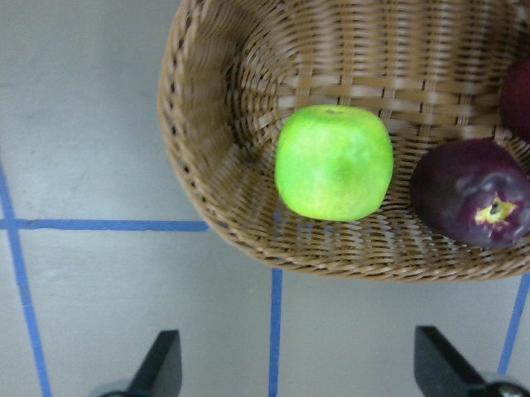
Euclidean distance, fingertips → the wicker basket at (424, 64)?
A) 238 millimetres
B) 552 millimetres
C) 363 millimetres
D) 157 millimetres
Answer: A)
Which direction and how far sideways to align the fingertips with the dark maroon apple at (469, 189)?
A) right: 125 millimetres
B) left: 125 millimetres
Answer: A)
Moving forward 40 millimetres along where it's aimed, does the hand stay short of the green apple at (334, 169)?
A) Yes
B) No
Answer: A)
Would moving the gripper 200 millimetres in its pointing direction leave it still before the dark maroon apple at (469, 189)?
A) Yes
B) No
Answer: B)
Should the end effector go left or right so it's aligned with the green apple at (334, 169)?
A) left
B) right
Answer: B)
In the camera's picture, would you move the gripper up or down to point at the dark maroon apple at (469, 189)?
A) down
B) up
Answer: B)
